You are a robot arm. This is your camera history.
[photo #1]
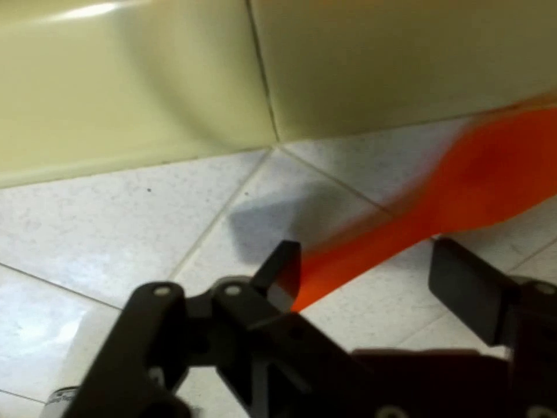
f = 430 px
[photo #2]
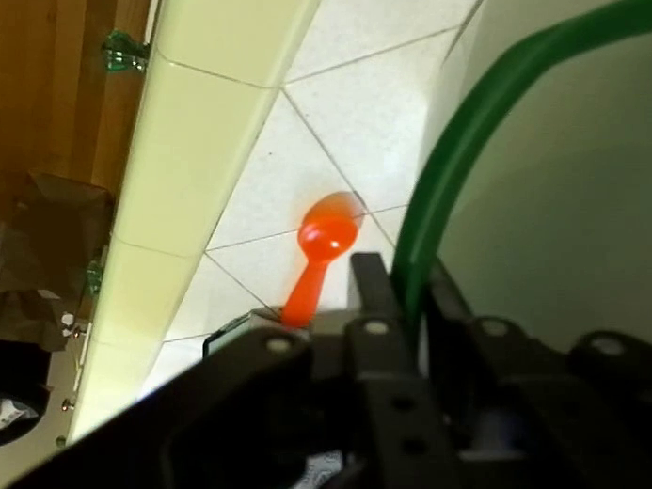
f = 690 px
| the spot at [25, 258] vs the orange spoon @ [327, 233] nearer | the orange spoon @ [327, 233] |
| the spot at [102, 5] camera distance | 136.4 cm |
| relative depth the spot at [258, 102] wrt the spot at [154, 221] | -7.9 cm |
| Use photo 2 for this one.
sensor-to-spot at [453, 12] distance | 26.7 cm |
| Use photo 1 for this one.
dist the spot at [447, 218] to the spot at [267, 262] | 6.4 cm |
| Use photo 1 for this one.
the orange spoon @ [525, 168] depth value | 13.3 cm |
